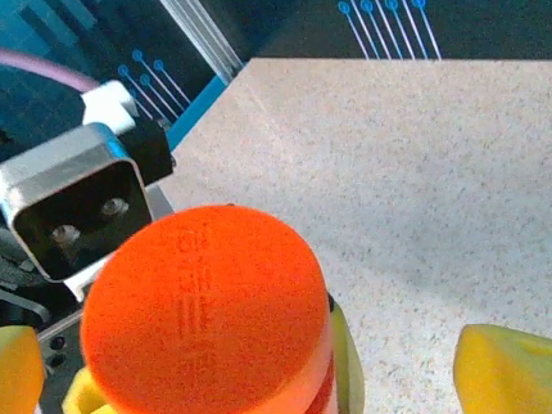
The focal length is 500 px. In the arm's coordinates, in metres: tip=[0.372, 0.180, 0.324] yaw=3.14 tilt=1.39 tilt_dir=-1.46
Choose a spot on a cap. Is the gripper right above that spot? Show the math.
Cap: at (203, 328)
Spot straight below the gripper: (246, 351)
Offset right in the picture: about -0.004 m
Offset up in the picture: about 0.002 m
Picture right, in the arm's axes = (cos(yaw), sin(yaw)) = (cos(3.14), sin(3.14)) = (-1.000, 0.002)
Picture up, in the arm's axes = (-sin(yaw), cos(yaw)) = (-0.002, -1.000)
Move = offset right * picture right + offset up * picture up = -0.004 * (-1.000, 0.002) + 0.002 * (-0.002, -1.000) = (0.004, -0.002) m
Goal = tip + move = (0.372, 0.180) + (0.004, -0.002) = (0.376, 0.178) m
Distance to move = sqrt(0.004^2 + (-0.002)^2) = 0.004 m
Lined up (within 0.02 m)? 0.004 < 0.02, so yes
